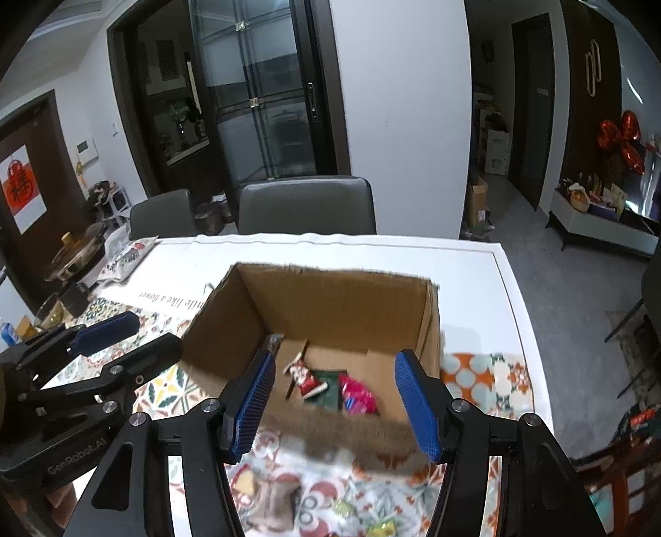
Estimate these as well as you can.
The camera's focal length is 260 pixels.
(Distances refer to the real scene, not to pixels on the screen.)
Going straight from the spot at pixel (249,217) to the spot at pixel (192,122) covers 280.8 centimetres.
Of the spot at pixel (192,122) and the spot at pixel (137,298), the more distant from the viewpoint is the spot at pixel (192,122).
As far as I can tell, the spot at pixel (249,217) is 68.7 centimetres from the camera.
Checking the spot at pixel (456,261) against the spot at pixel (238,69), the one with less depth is the spot at pixel (456,261).
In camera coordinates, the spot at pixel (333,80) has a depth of 96.8 centimetres.
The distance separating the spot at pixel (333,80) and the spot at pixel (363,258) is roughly 94.2 centimetres.
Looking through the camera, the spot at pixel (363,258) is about 53.0 centimetres away.
